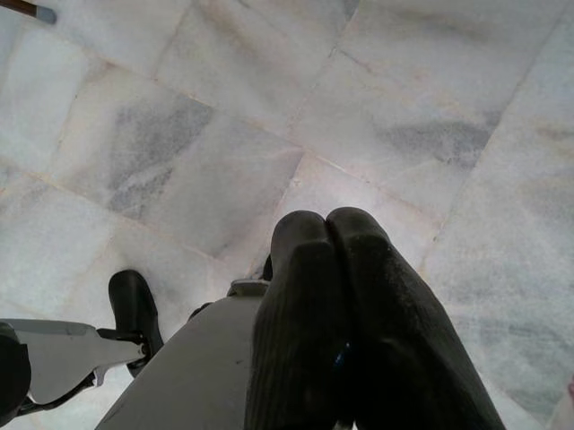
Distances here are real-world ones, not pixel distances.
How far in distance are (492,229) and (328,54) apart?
40.9 cm

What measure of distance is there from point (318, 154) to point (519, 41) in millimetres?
398

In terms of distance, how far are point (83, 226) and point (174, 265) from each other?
0.180 m

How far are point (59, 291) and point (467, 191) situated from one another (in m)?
0.738

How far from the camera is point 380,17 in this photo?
2.020 ft

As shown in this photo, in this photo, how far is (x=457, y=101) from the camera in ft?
2.045

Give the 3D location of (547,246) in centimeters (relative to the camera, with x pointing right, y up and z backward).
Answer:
(44.0, -5.9, -60.7)

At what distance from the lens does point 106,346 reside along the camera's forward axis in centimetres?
46.4

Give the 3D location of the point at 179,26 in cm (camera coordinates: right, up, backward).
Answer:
(-18.6, 32.5, -63.3)

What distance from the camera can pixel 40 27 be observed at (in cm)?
64.7

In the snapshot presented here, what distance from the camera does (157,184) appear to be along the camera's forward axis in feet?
2.113

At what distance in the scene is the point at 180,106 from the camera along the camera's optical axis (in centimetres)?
63.3

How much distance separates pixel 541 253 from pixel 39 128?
90.0 centimetres

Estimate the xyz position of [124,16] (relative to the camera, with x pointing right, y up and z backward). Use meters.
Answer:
(-0.286, 0.346, -0.638)

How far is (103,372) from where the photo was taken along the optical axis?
0.457m

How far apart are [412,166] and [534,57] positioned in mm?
283

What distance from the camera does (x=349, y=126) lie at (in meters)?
0.628

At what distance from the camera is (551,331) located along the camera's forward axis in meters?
0.602
